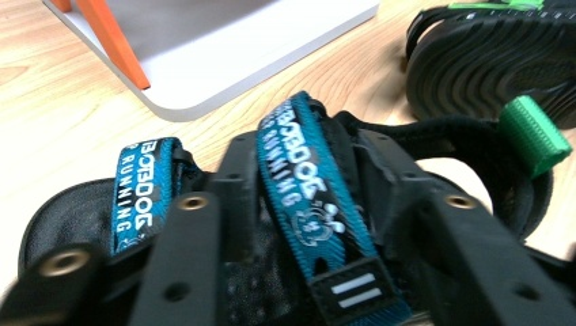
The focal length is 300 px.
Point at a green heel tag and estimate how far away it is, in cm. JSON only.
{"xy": [537, 139], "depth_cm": 9.2}
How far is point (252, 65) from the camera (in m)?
0.21
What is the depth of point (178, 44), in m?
0.22
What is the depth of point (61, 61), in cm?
20.7
